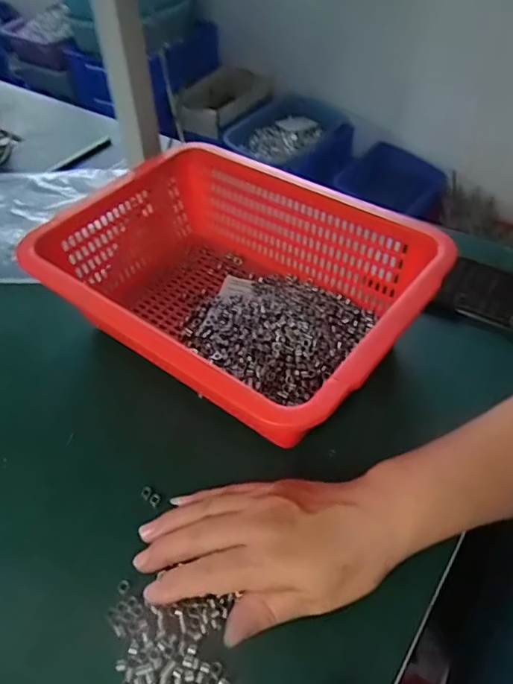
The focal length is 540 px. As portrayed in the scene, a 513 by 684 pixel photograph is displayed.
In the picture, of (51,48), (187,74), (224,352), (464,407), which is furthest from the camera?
(51,48)

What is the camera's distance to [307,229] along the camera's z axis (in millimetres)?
508

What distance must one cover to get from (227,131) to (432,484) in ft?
5.862

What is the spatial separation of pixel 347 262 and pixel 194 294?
0.155 m

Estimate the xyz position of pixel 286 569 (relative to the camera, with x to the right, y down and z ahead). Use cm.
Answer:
(1.8, 13.5, 31.9)

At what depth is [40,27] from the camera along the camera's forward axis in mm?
1946

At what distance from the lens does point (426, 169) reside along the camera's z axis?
1894 millimetres

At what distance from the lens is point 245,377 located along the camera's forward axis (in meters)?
0.445

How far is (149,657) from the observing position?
1.060 feet

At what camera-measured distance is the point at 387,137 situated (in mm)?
2010

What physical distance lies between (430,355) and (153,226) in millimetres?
331

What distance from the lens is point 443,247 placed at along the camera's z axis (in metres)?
0.412

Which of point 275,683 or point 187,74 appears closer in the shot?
point 275,683

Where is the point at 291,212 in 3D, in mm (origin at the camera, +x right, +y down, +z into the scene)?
(34, -124, 512)

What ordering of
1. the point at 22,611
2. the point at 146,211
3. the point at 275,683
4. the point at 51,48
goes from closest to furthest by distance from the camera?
the point at 275,683 → the point at 22,611 → the point at 146,211 → the point at 51,48

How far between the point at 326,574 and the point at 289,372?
0.164 metres

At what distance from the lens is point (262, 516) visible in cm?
33.8

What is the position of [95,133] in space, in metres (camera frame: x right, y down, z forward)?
(-0.259, -0.338, 0.865)

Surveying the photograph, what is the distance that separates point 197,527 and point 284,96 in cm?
184.4

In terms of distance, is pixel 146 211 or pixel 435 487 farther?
pixel 146 211

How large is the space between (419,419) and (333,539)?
28.0 cm

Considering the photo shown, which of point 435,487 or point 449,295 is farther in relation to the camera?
point 449,295

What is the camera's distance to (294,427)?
0.322 meters
